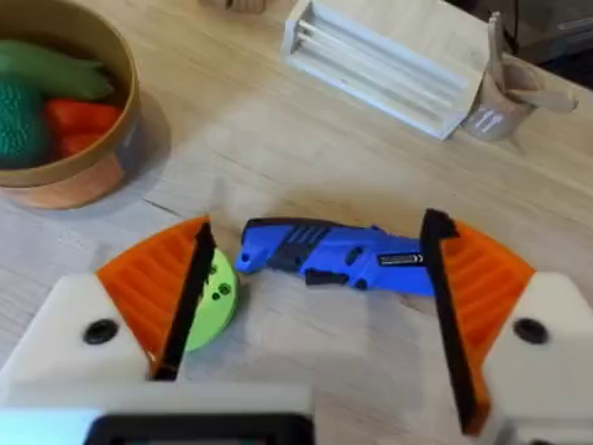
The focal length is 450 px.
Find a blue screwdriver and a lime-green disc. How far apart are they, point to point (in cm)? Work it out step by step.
Blue screwdriver: at (330, 257), depth ≈ 35.5 cm
Lime-green disc: at (211, 303), depth ≈ 34.5 cm
Difference in the image plane ≈ 9.7 cm
Depth difference = 35.5 - 34.5 = 1.0 cm
Total distance = sqrt(difference in the image plane^2 + depth difference^2) = sqrt(9.7^2 + 1.0^2) = 9.8 cm
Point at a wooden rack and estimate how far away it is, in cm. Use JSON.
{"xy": [392, 62], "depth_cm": 43.7}
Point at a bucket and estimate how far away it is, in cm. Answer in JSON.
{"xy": [67, 186], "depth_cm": 30.9}
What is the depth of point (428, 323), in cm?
39.0
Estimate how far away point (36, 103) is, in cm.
29.7
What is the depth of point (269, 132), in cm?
43.2
